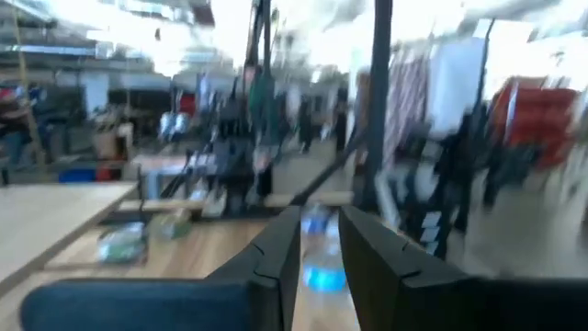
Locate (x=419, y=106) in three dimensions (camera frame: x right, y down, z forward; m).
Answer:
(1.095, -0.549, 2.632)

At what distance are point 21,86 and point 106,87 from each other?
3.405 ft

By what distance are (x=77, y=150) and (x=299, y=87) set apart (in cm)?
334.2

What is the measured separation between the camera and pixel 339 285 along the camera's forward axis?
0.461 metres

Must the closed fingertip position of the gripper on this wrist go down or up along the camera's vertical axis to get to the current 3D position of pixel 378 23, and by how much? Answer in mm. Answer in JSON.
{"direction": "up", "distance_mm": 365}

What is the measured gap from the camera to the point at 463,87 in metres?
2.356

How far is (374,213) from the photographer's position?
805 millimetres

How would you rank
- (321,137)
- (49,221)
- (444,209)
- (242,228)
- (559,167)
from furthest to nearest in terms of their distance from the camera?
(321,137) > (559,167) > (444,209) > (242,228) > (49,221)

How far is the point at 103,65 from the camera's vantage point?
3860 millimetres

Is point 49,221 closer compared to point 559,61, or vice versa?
point 49,221

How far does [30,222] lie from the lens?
0.324m

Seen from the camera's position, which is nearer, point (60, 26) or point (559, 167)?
point (559, 167)

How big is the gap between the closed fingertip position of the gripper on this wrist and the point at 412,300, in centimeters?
5.7

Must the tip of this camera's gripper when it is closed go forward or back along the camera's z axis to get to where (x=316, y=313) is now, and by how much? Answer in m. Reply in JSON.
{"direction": "forward", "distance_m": 0.294}

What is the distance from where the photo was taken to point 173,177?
1.850m

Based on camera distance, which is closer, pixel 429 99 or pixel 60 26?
pixel 429 99

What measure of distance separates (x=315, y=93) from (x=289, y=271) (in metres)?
3.738

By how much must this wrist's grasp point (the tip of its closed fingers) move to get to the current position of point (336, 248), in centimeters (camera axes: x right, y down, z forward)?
(7.2, 14.4, 49.4)

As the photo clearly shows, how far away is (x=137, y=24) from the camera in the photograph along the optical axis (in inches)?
140.33

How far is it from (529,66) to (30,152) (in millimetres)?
5798

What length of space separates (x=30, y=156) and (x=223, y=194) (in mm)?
4666

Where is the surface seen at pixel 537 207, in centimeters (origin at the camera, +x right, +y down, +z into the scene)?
(194.6, 31.5, 236.7)

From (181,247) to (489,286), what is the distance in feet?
2.064

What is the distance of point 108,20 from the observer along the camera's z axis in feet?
11.623

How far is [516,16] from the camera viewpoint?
2.708 metres

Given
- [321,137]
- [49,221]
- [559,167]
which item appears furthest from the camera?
[321,137]

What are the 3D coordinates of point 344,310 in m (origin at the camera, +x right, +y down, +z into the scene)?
(0.067, 0.198, 0.413)
